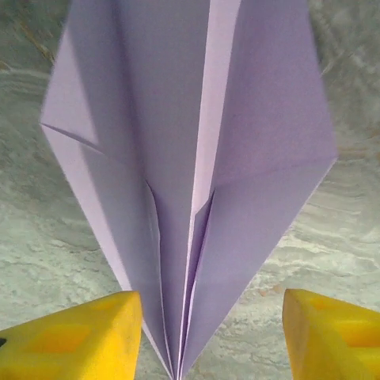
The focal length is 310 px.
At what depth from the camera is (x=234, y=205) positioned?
13.1 centimetres

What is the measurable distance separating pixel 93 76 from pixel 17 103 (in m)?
0.052

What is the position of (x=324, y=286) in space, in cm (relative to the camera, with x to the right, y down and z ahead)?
(7.1, 5.1, 16.0)

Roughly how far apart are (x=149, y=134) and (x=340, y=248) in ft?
0.377

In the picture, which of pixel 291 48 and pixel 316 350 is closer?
pixel 316 350

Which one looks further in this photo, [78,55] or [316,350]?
[78,55]

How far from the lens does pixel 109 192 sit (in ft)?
0.387

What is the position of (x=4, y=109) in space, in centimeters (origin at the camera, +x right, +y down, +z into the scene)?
(-8.1, -3.5, 13.9)

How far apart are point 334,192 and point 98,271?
4.87 inches

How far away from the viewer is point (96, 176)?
113 millimetres

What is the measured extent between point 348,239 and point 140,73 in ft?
0.427

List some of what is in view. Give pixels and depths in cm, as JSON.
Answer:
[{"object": "slim pale lilac paper plane", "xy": [187, 158], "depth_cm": 11.5}]

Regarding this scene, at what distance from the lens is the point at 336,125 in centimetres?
15.1

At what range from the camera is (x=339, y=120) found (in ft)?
0.496

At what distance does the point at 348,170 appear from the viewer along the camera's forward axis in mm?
154

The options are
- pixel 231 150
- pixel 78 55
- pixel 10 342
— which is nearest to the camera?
pixel 10 342

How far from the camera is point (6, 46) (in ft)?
0.446

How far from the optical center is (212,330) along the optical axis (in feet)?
0.488
